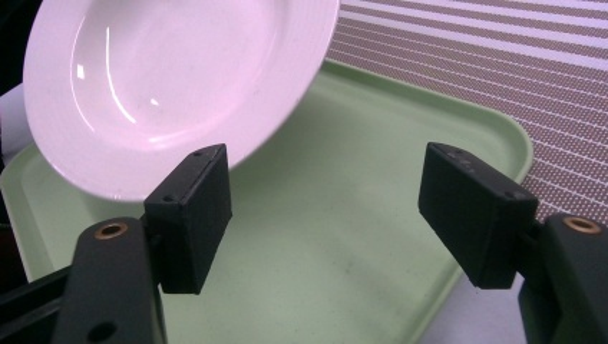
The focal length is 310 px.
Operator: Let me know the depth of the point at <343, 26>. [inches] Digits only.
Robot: 12.6
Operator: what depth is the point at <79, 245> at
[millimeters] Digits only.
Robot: 67
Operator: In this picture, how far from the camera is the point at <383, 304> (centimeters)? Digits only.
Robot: 14.9
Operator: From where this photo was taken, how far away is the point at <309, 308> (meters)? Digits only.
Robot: 0.157
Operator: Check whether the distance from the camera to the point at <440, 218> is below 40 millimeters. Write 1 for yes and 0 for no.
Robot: 0
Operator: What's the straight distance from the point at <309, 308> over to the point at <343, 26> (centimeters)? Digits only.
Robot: 27.5
